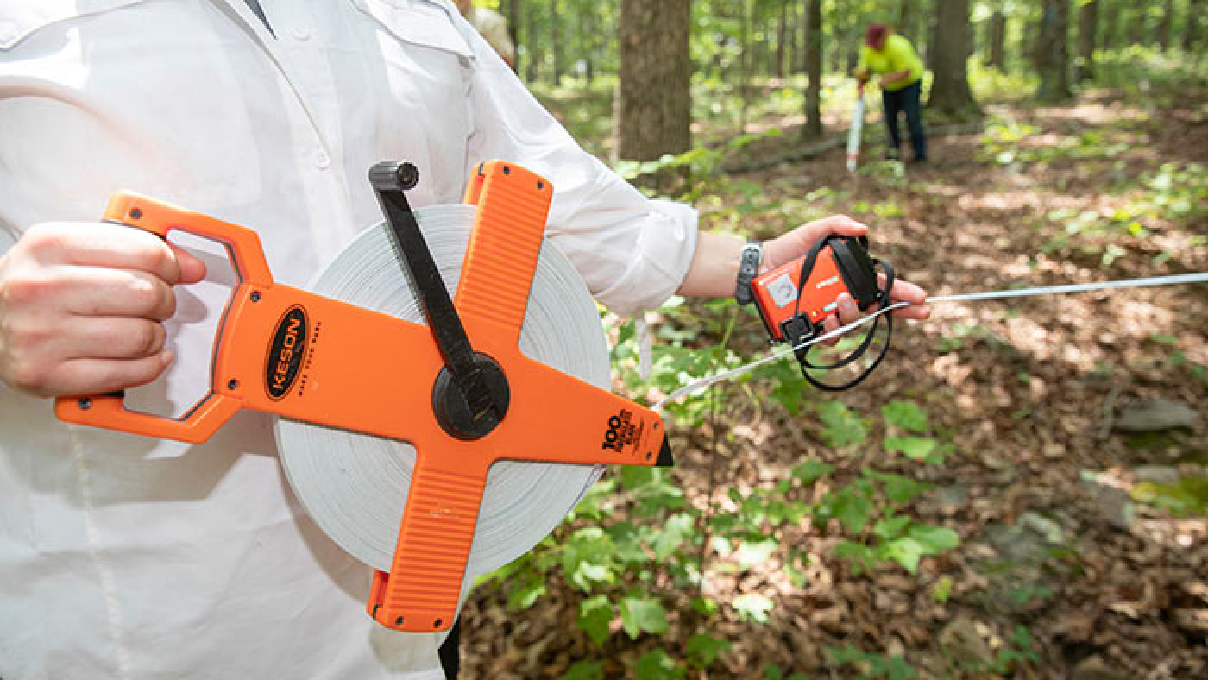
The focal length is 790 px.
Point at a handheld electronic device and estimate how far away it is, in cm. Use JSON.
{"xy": [818, 297], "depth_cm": 68.3}
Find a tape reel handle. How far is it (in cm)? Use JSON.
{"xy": [247, 278], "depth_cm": 44.3}
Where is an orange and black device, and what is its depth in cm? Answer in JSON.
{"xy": [402, 373], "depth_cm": 49.7}
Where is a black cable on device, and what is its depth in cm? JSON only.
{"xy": [851, 287], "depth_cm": 67.8}
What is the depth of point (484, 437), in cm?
53.1
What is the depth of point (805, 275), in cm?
68.2
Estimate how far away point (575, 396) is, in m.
0.572
